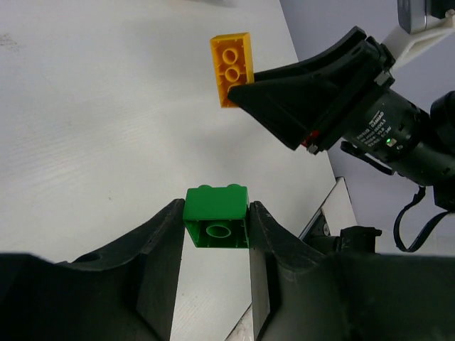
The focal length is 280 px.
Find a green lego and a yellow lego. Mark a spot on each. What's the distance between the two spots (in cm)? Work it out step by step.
Green lego: at (215, 211), depth ≈ 13.3 cm
Yellow lego: at (231, 49), depth ≈ 23.4 cm
Difference across the image ≈ 12.4 cm
Depth difference = 23.4 - 13.3 = 10.1 cm
Distance = √(difference across the image² + depth difference²) = √(12.4² + 10.1²) = 16.0 cm
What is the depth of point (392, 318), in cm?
3.0
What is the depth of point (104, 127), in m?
0.309
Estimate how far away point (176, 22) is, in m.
0.410
